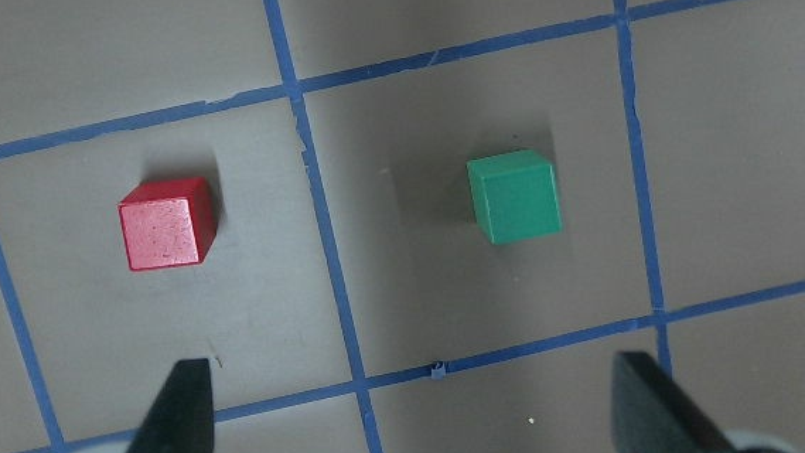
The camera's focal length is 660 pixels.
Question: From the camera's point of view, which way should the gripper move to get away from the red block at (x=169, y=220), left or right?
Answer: right

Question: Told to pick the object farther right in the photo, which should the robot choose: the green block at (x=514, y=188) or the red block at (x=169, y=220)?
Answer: the green block

